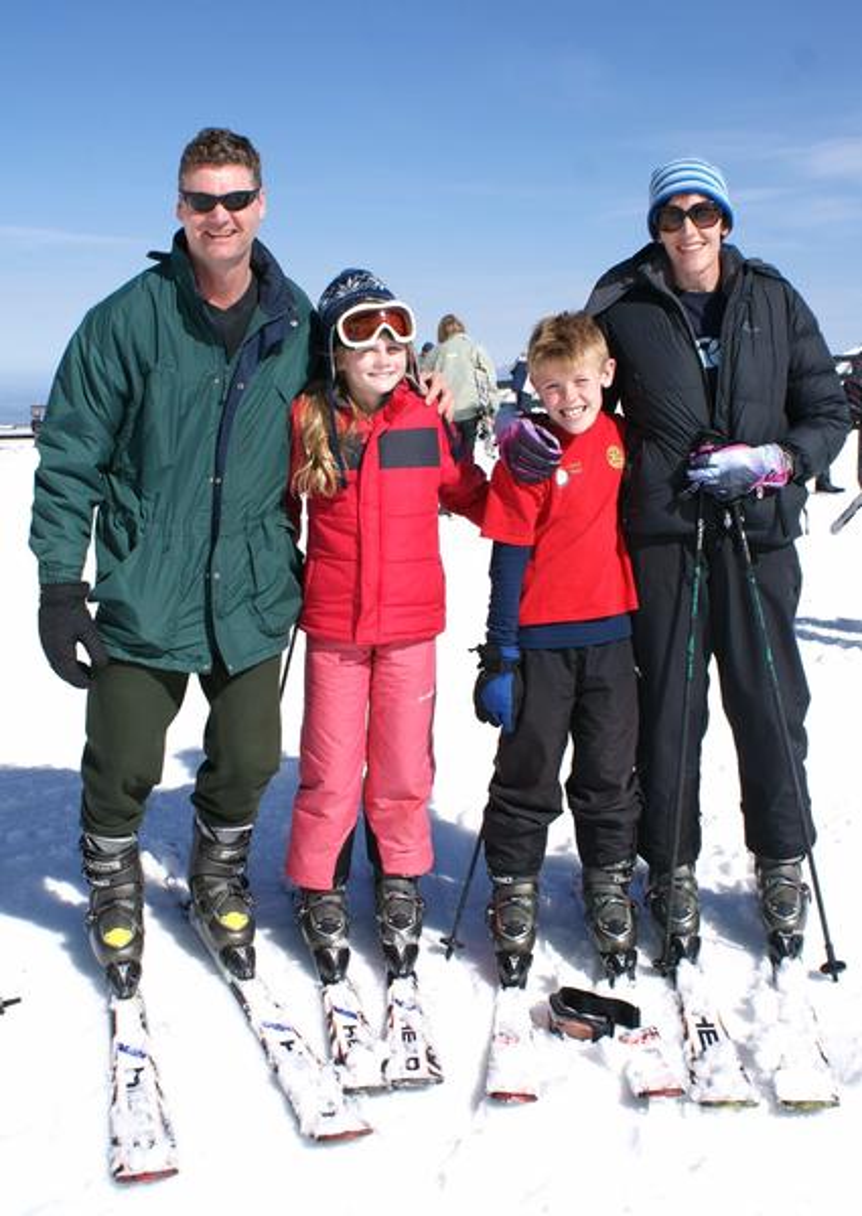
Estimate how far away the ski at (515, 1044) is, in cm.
315.6
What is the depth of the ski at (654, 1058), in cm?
307.2
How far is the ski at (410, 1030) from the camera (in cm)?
324.9
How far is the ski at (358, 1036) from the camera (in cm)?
324.6
